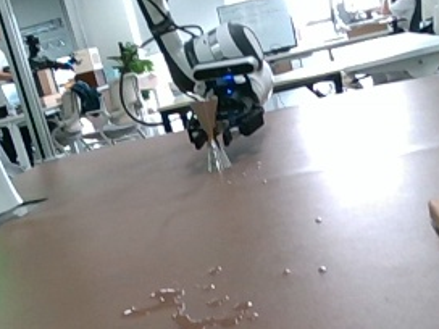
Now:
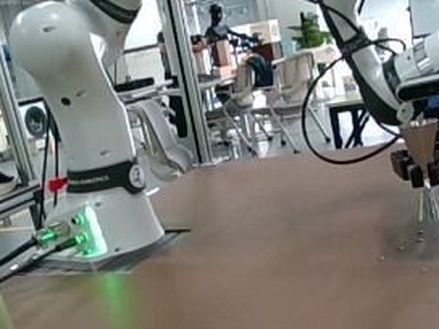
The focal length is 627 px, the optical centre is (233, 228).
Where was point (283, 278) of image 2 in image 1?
[144, 208]
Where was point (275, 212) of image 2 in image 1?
[126, 175]
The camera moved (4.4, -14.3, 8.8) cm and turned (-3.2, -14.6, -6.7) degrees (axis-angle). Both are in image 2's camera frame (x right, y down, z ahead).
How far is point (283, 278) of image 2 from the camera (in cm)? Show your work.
Same point in image 1: (144, 208)
Lens distortion: small
Corrected for the turn = (144, 208) rotated by (3.2, 14.6, 6.7) degrees = (309, 172)
Shift in y = 172 − 278 = -106 px
Pixels from centre = 172 − 228 = -56 px
Depth = (focal length × move down − pixels from centre × move ahead) / shift = (627 × (-14.3) − (-56) × 8.8) / (-106) = (-8966.1 − (-492.8)) / (-106) = -8473.3 / (-106) = 79.9 cm
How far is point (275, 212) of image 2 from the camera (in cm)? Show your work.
Same point in image 1: (126, 175)
Lens distortion: small
Corrected for the turn = (126, 175) rotated by (3.2, 14.6, 6.7) degrees = (295, 137)
Shift in y = 137 − 212 = -75 px
Pixels from centre = 137 − 228 = -91 px
Depth = (focal length × move down − pixels from centre × move ahead) / shift = (627 × (-14.3) − (-91) × 8.8) / (-75) = (-8966.1 − (-800.8)) / (-75) = -8165.3 / (-75) = 108.9 cm
